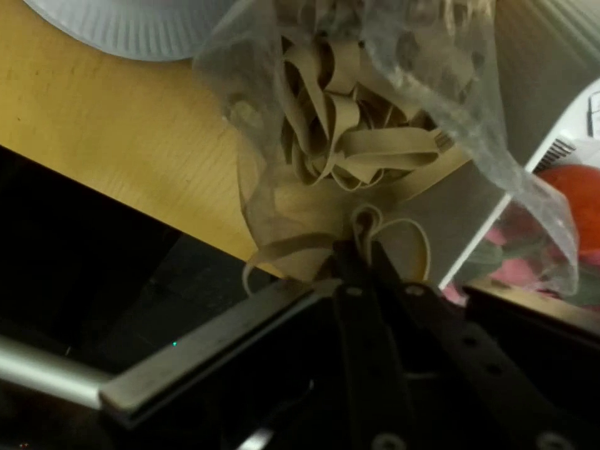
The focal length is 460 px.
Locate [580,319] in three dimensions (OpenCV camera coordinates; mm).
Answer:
(66, 22, 112)

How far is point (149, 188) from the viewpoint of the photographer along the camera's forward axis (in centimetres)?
48.4

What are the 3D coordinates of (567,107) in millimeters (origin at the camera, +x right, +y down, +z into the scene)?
(125, -55, 220)

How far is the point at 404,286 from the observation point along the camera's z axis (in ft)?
0.425

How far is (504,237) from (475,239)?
13.1 centimetres

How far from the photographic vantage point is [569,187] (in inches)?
15.21

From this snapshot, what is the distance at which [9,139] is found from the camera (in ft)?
1.474

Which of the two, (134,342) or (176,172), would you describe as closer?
(176,172)

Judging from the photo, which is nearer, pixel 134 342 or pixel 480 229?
pixel 480 229

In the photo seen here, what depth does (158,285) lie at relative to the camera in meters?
1.774

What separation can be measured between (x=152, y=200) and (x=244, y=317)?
1.356 ft

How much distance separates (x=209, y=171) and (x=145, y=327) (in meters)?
1.631

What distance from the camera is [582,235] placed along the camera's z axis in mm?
386

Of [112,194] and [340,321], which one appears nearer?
[340,321]

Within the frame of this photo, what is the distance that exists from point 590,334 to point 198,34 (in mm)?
332

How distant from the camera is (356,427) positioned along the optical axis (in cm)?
7.2

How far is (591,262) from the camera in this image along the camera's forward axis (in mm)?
436
